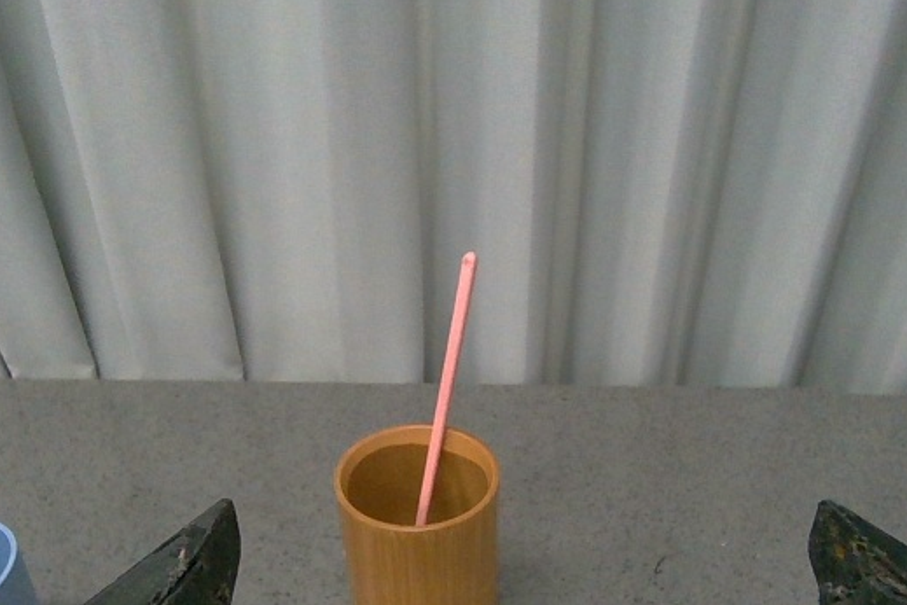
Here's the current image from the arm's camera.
In 3D, how far are the fingertips from the cup seen at (425,581)?
a: 18.0 in
b: 9.6 in
b
